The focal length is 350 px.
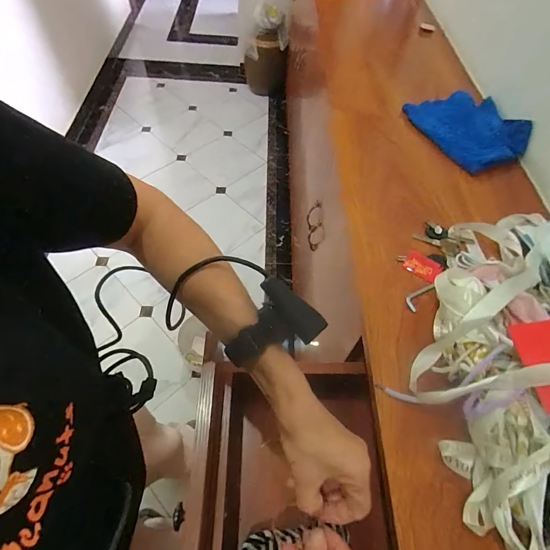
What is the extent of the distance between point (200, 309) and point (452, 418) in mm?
291

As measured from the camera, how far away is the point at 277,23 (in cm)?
221.9

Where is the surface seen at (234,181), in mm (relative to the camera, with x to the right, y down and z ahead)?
(-234, -537, 2012)

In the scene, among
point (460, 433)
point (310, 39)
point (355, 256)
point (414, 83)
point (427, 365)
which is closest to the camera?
point (460, 433)

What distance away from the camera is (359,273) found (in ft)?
1.715

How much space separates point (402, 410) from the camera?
390 mm

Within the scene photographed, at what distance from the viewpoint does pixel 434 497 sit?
1.143ft

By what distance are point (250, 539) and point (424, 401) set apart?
0.270m

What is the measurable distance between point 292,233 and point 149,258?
144.5 centimetres

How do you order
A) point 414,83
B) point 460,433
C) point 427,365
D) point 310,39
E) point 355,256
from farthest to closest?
point 310,39 → point 414,83 → point 355,256 → point 427,365 → point 460,433

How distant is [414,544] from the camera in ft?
1.078

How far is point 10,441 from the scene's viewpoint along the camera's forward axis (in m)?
0.182

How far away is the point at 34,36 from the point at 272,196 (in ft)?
5.962

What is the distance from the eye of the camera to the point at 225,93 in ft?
8.145

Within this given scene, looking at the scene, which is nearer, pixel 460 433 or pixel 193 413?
pixel 460 433

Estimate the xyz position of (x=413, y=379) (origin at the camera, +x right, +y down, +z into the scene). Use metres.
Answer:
(0.159, 0.120, 0.402)

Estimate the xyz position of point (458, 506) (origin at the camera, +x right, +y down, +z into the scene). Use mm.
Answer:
(179, 226, 340)

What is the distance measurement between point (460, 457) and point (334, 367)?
0.604 ft

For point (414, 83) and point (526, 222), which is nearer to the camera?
point (526, 222)

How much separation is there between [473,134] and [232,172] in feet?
5.345

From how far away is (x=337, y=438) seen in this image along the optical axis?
30.0 cm

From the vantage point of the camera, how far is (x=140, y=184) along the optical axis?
0.330 meters

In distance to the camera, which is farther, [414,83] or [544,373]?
[414,83]
